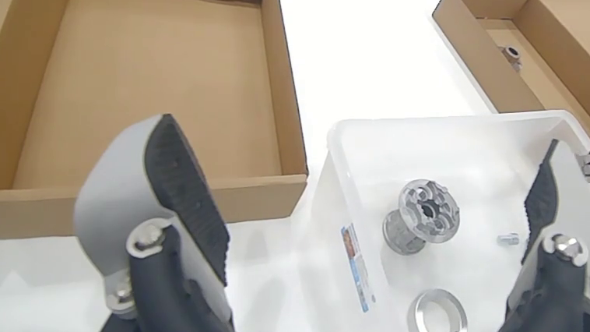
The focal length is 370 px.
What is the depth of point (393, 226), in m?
0.340
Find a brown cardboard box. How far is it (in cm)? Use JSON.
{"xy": [3, 60], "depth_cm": 27.5}
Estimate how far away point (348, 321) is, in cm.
29.7
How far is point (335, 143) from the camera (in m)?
0.293
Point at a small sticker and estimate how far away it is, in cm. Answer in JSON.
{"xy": [356, 263], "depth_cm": 26.5}
